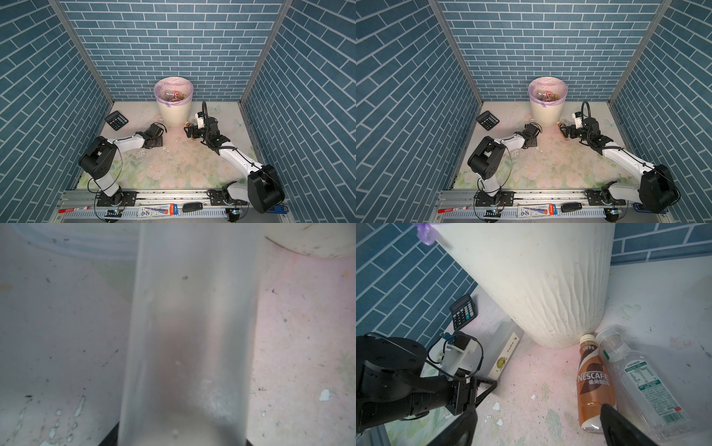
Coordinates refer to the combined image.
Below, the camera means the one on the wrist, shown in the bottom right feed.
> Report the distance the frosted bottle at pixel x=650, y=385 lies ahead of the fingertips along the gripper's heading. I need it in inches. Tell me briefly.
2.4 inches more.
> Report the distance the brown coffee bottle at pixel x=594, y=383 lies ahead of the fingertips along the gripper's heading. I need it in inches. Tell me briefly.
3.3 inches more.
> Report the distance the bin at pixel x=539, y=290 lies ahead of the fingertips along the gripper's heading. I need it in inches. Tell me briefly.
4.3 inches more.
